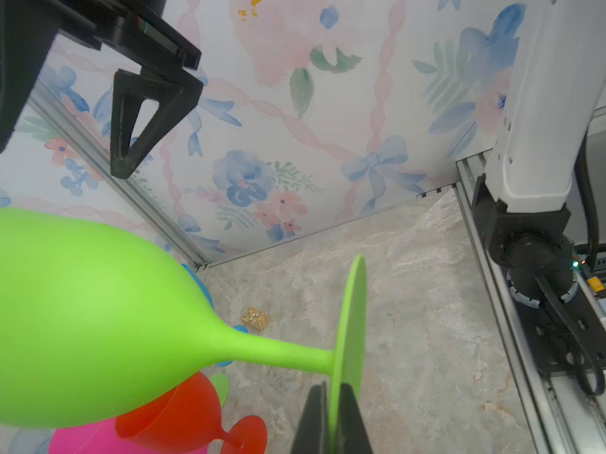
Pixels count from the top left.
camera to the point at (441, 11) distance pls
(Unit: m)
0.455 meters

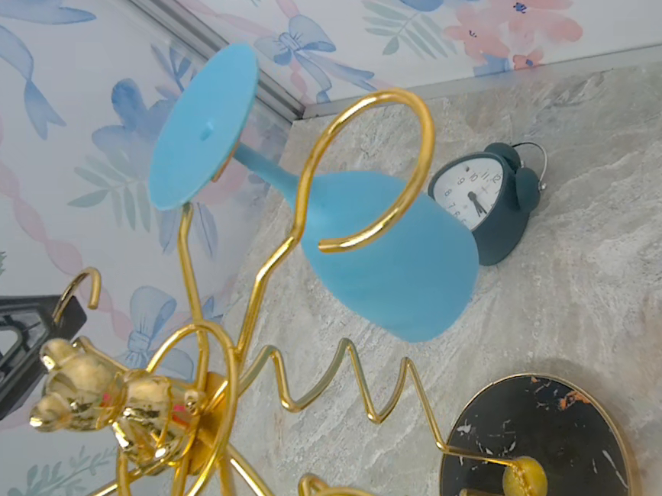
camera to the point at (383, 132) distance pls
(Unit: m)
0.663 meters

